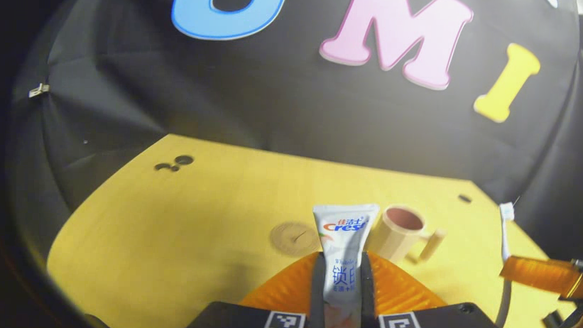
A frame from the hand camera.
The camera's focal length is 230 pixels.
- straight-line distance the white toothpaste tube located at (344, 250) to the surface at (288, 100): 496 mm.
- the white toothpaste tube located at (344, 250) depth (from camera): 130 mm.
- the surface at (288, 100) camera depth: 560 mm.
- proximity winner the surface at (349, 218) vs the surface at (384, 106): The surface at (349, 218).
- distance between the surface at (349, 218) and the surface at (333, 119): 487 mm.
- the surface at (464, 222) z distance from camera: 471 mm.
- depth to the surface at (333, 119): 585 mm.
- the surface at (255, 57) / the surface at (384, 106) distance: 354 mm.
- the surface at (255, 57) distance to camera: 475 mm.
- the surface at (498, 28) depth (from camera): 317 mm.
